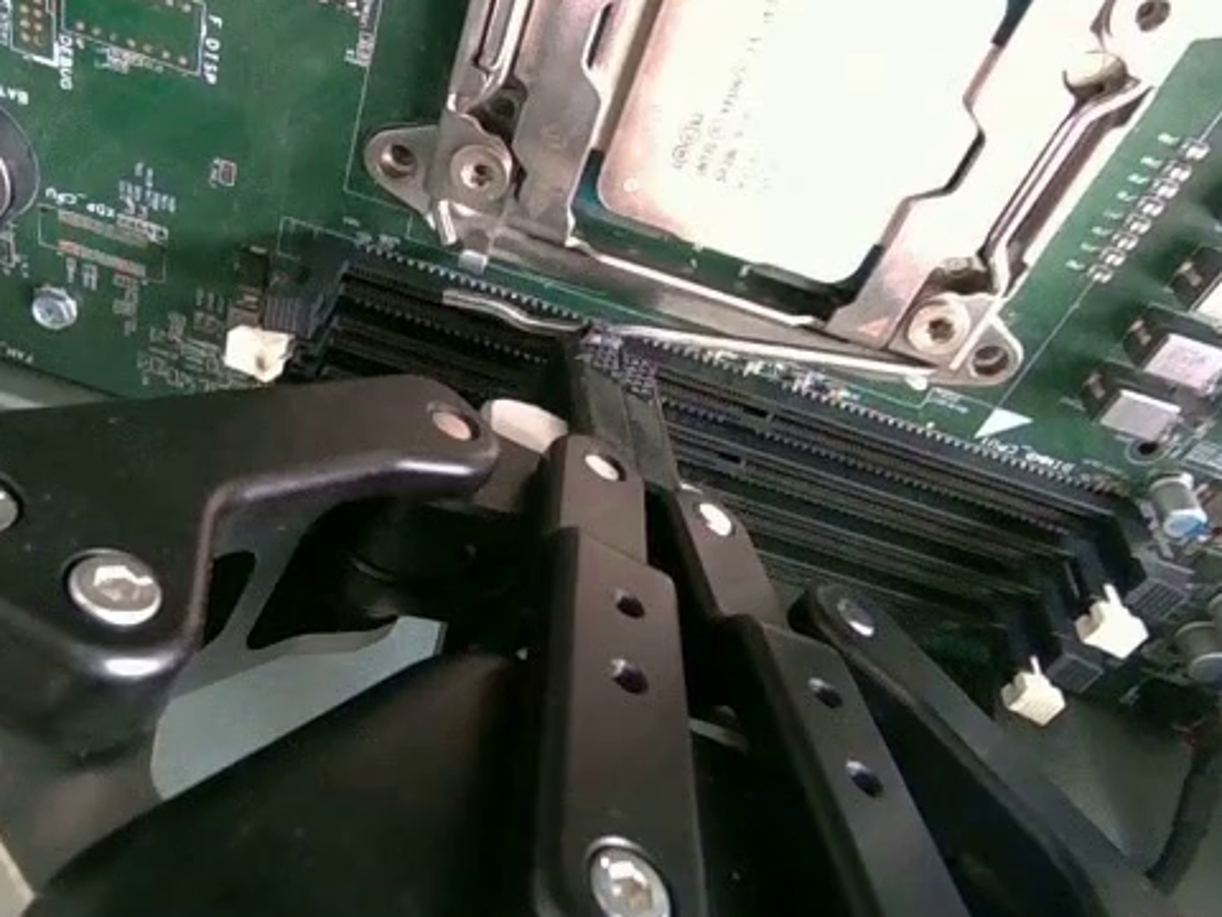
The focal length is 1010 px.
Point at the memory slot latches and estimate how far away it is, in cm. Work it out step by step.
Position in the image: (1101, 612)
Edge pixels: (1089, 609), (1139, 648)
Apparent size = √((1139 - 1089)² + (648 - 609)²) = 63 px
Real size ≈ 1.0 cm
Distance from the camera = focal length × real size / apparent size = 1010 × 1.0 / 63 = 16.0 cm
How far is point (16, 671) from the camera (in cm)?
6.8
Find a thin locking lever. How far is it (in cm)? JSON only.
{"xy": [1052, 171], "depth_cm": 13.0}
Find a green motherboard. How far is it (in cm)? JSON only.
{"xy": [138, 128], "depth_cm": 15.1}
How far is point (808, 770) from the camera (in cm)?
8.5
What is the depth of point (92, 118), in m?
0.15
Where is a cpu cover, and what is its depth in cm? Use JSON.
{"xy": [1080, 103], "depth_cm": 12.6}
